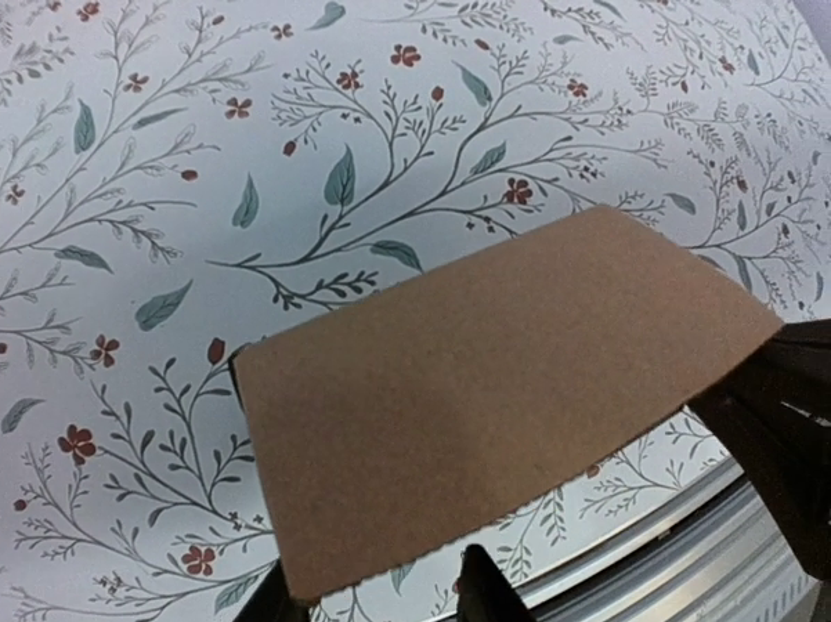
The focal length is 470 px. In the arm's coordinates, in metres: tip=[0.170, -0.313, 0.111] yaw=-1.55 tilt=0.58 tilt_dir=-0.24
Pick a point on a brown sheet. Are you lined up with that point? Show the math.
Brown sheet: at (430, 407)
Spot straight below the gripper: (344, 475)
Gap right in the picture ≈ 0.005 m
Gap up in the picture ≈ 0.037 m
Picture right, in the arm's axes = (cos(yaw), sin(yaw)) = (cos(-1.55), sin(-1.55)) = (0.021, -1.000)
Picture up, in the arm's axes = (-sin(yaw), cos(yaw)) = (1.000, 0.021)
Move = gap right · picture right + gap up · picture up = 0.005 · (0.021, -1.000) + 0.037 · (1.000, 0.021) = (0.037, -0.004) m
Goal = tip + move = (0.170, -0.313) + (0.037, -0.004) = (0.207, -0.317) m
Distance to move = √(0.037² + (-0.004)²) = 0.037 m
Lined up (within 0.02 m)? 0.037 ≥ 0.02, so no
